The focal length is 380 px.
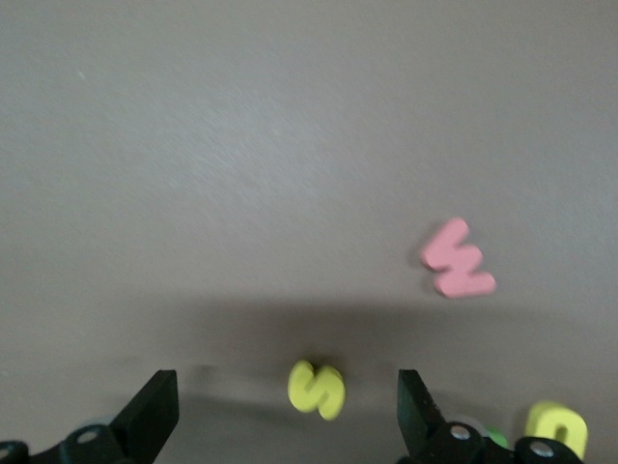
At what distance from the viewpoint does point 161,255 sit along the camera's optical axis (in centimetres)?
17.0

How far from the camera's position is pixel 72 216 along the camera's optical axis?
0.553 ft

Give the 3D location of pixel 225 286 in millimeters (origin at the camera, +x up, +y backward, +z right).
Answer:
(-23, -171, -40)

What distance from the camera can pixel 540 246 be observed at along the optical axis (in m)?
0.175

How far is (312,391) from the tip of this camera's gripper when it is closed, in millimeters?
13

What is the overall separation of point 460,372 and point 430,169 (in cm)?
9.6

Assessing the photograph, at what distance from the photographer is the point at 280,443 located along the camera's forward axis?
17.2 cm

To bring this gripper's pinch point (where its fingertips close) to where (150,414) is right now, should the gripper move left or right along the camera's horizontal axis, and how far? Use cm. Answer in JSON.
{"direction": "left", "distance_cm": 4.4}

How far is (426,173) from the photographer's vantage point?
173 mm

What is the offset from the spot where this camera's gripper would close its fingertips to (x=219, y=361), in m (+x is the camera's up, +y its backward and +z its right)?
(0.005, -0.007, -0.032)

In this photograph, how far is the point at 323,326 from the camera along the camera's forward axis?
17.2cm

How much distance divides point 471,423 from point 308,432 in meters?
0.077

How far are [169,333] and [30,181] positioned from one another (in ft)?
0.306

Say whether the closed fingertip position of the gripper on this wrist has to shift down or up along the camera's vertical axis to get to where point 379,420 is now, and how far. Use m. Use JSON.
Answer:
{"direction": "down", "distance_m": 0.023}

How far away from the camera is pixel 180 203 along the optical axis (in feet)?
0.558

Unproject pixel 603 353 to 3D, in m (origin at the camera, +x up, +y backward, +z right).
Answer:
(-0.055, -0.176, 0.138)

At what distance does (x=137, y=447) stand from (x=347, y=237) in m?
0.112

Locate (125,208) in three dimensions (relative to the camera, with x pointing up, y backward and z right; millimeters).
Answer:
(13, -169, -85)

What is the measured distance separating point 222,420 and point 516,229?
16.3 cm

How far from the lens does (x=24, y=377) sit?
0.168 meters

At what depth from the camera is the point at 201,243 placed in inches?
6.71
